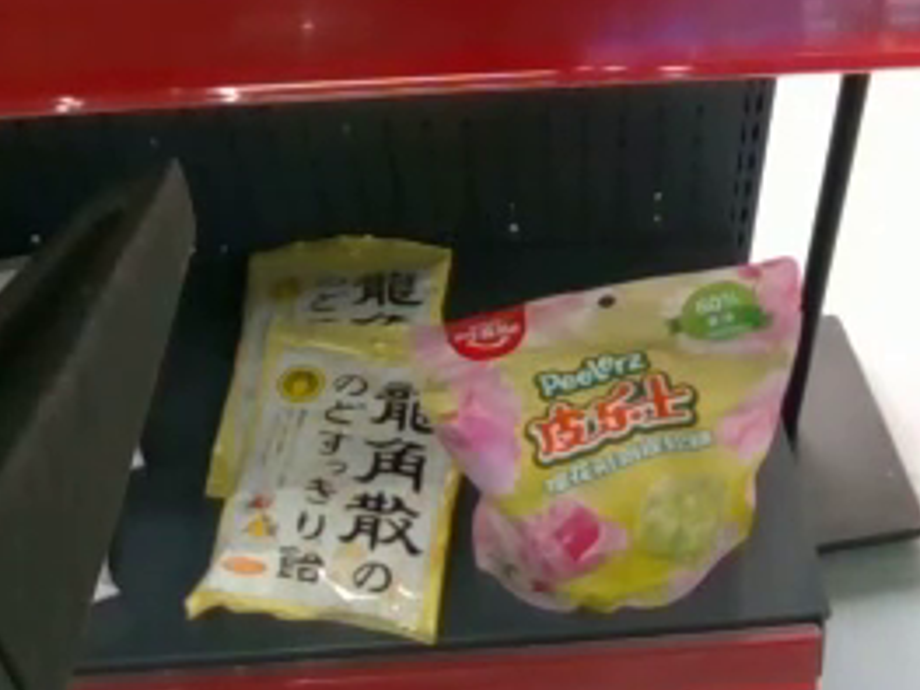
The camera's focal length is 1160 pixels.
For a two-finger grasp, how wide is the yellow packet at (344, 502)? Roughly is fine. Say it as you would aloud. twelve centimetres
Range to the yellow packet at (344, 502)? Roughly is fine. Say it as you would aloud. sixty-four centimetres
